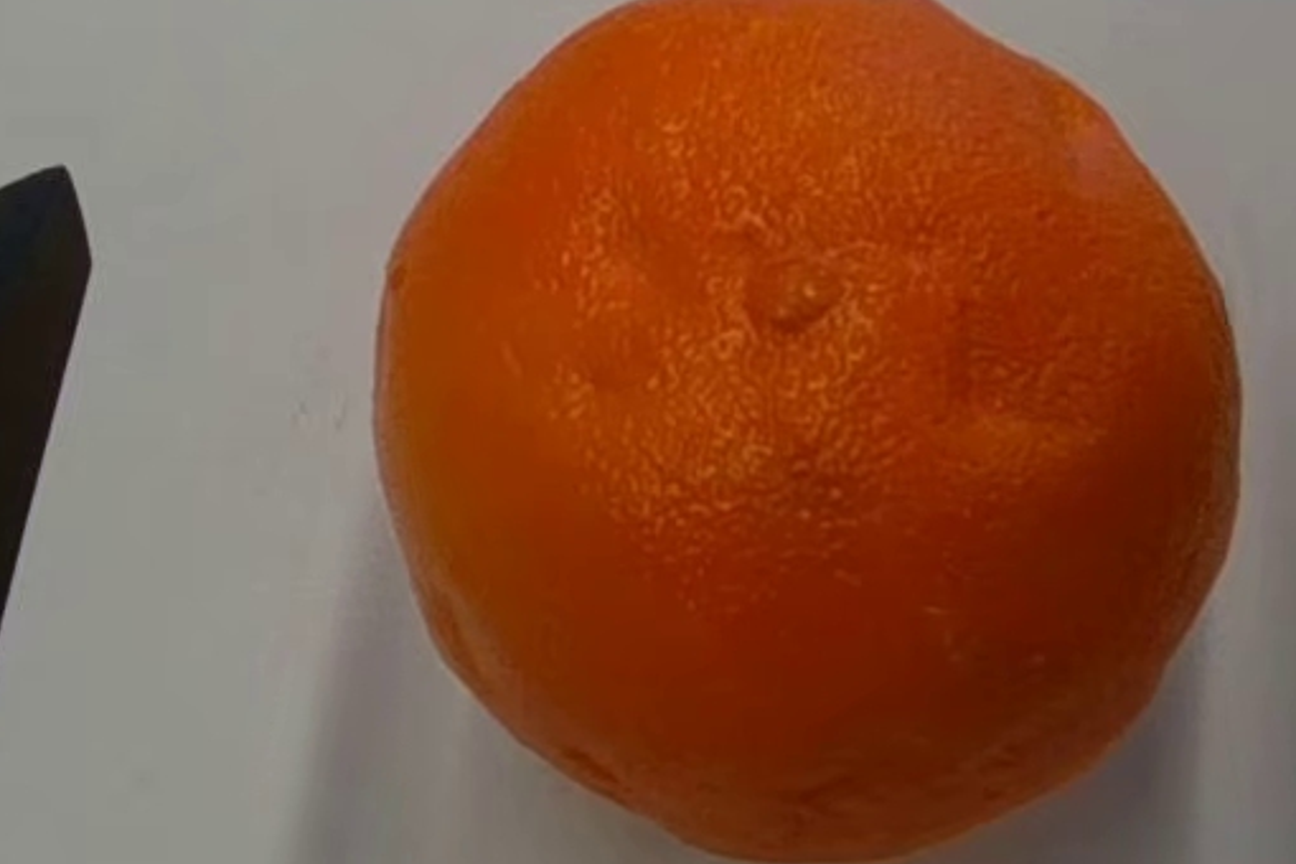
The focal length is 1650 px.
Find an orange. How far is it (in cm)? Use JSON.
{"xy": [804, 418], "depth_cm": 11.2}
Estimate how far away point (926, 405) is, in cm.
11.2
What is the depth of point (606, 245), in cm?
11.9
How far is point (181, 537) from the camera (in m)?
0.19
